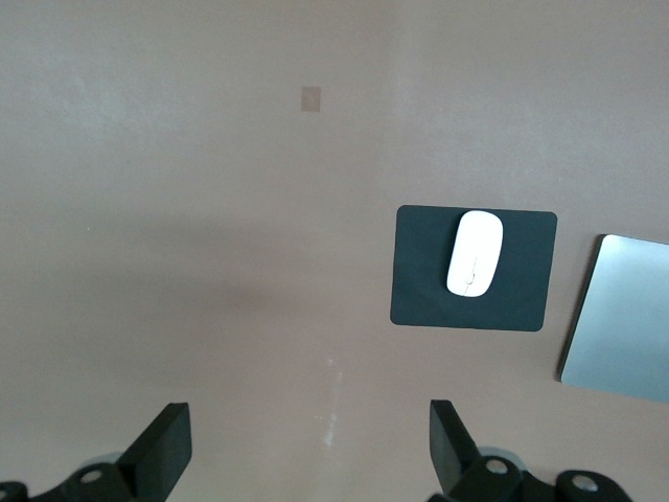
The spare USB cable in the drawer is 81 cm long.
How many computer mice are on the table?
Just one
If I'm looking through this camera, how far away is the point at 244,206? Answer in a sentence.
The point at 244,206 appears at a camera distance of 534 mm.
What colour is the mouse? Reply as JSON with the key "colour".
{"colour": "white"}
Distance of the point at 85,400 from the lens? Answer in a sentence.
The z-distance from the camera to the point at 85,400 is 595 mm.
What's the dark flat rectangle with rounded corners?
A mouse pad
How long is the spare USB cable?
81 cm
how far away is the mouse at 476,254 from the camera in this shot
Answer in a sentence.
The z-distance from the camera to the mouse at 476,254 is 518 mm.
